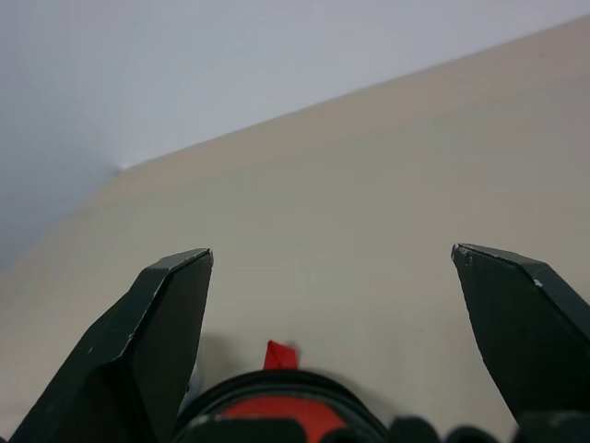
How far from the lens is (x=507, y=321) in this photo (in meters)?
0.078

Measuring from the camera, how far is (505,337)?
0.079 meters

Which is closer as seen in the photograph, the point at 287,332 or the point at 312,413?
the point at 312,413

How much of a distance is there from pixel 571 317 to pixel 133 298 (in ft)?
0.261

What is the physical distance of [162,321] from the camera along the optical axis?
6.9cm

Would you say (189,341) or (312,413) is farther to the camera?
(312,413)

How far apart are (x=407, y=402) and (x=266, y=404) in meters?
0.075

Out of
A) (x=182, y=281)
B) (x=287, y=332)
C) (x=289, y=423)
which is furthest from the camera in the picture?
(x=287, y=332)

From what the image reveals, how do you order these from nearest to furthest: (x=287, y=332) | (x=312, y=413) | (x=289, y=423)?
(x=289, y=423)
(x=312, y=413)
(x=287, y=332)

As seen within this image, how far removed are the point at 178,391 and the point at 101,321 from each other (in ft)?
0.076

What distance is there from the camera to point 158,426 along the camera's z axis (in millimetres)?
66

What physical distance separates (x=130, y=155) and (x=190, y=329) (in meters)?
0.879

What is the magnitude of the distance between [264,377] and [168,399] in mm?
152

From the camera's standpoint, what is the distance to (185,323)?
8.1 centimetres

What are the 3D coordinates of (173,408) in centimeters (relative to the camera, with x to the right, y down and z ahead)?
(-2.4, 3.8, 7.3)

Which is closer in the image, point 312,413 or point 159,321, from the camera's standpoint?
point 159,321

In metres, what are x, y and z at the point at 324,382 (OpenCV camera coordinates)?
(0.020, 0.093, 0.208)

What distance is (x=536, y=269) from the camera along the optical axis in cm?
7.4

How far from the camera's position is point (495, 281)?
0.272 ft

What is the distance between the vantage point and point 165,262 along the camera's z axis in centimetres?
8.6

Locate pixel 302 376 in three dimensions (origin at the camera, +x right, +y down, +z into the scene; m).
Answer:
(0.007, 0.090, 0.211)

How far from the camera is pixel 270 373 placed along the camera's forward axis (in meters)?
0.212

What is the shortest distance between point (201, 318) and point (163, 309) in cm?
2.7
